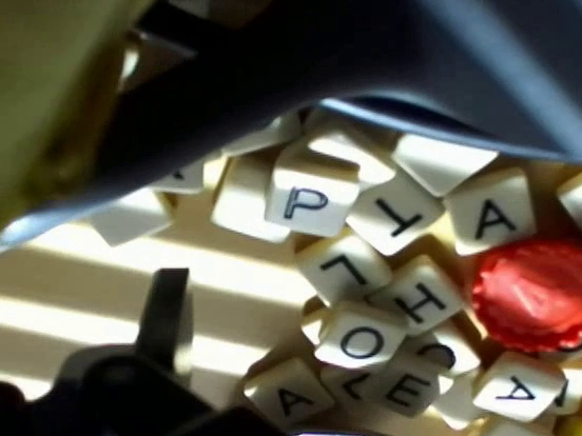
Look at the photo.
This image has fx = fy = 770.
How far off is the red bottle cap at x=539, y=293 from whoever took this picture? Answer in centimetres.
19.0 cm.
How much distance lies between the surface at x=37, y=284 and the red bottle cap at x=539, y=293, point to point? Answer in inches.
4.9 in.
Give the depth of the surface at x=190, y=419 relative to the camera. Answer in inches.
3.9 in.
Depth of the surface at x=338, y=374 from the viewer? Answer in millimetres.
211 mm.
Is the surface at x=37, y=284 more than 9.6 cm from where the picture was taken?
Yep.
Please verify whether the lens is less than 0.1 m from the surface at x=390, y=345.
Nope.
